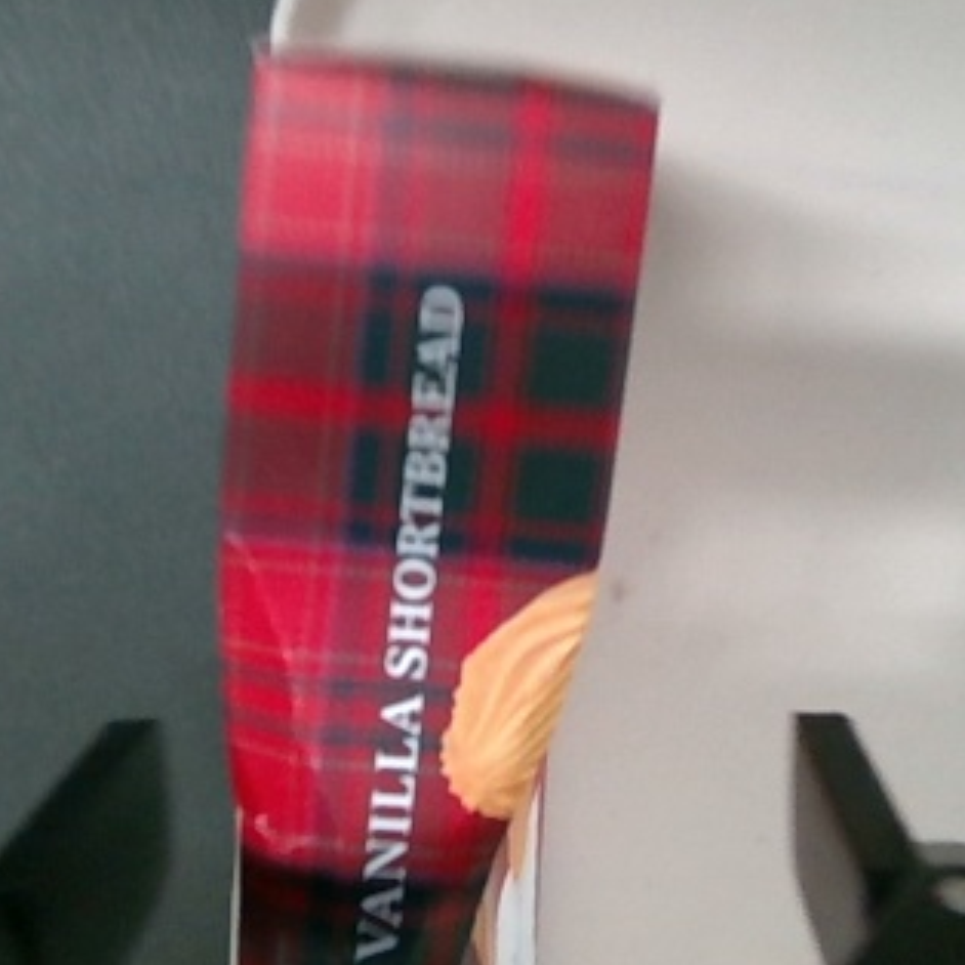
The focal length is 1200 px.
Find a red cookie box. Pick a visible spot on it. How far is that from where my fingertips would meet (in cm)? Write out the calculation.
Where the fingertips would meet: at (470, 736), depth ~ 16.3 cm
Red cookie box: at (441, 523), depth ~ 11.2 cm
Forward = object depth - fingertip depth = 11.2 - 16.3 = -5.1 cm
Right of the fingertips ~ 0.1 cm
Down from the fingertips ~ -3.6 cm
Total distance = sqrt(forward**2 + right**2 + down**2) = sqrt((-5.1)**2 + 0.1**2 + (-3.6)**2) = 6.2 cm
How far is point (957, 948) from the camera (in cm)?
9.8
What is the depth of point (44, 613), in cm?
22.4
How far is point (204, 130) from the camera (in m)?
0.217
